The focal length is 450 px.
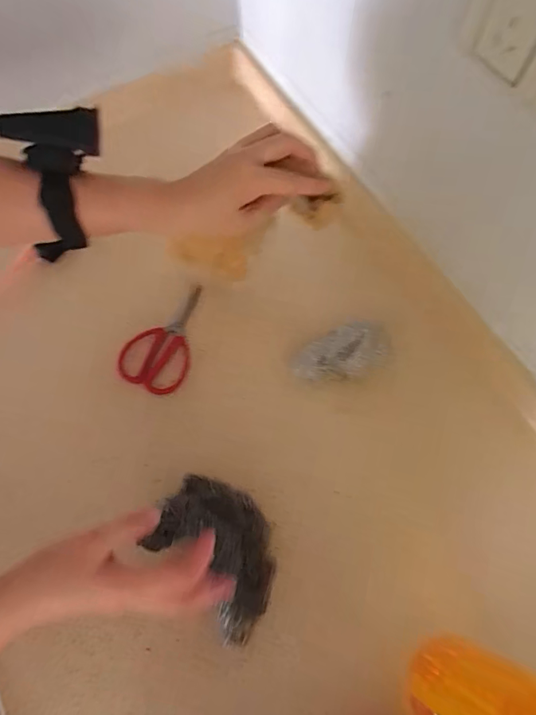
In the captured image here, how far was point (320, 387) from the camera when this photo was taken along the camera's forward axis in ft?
1.60

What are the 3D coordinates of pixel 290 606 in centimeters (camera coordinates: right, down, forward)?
(2.1, 23.1, 40.2)

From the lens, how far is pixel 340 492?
17.70 inches

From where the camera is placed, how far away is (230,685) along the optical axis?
0.38 meters

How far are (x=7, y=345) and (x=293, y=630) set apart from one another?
434mm

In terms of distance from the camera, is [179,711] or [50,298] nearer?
[179,711]

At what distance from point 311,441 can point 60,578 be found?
26.7 cm

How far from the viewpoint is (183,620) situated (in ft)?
1.32

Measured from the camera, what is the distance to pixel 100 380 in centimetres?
52.2

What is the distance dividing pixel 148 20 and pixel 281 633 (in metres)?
0.72

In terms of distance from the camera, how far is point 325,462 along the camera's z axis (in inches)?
18.14

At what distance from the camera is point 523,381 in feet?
1.55

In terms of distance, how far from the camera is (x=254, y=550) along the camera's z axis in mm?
398

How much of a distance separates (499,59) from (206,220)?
0.821ft

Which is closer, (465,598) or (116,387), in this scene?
(465,598)

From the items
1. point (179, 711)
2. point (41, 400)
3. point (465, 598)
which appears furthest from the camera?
point (41, 400)

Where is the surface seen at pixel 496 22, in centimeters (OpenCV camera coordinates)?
(16.2, -23.8, 33.6)

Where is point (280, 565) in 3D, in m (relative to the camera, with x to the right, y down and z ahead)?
(0.011, 0.198, 0.415)

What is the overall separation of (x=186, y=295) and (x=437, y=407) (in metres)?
0.32

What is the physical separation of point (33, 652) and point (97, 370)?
0.944 ft

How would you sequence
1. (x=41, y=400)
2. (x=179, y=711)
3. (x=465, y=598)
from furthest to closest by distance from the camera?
(x=41, y=400) > (x=465, y=598) > (x=179, y=711)

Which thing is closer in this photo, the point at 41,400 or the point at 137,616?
the point at 137,616

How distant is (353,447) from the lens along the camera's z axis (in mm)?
475
